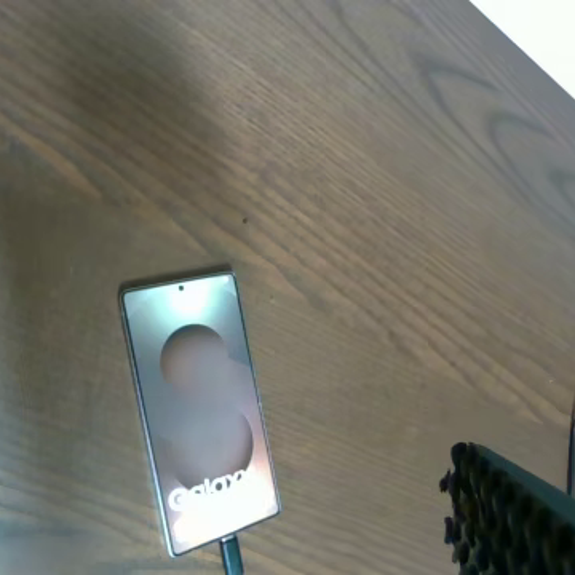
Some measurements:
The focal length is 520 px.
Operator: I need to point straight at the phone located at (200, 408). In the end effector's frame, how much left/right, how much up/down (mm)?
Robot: It's 17 mm left and 136 mm down.
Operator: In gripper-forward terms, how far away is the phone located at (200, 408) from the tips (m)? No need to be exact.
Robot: Approximately 0.19 m.
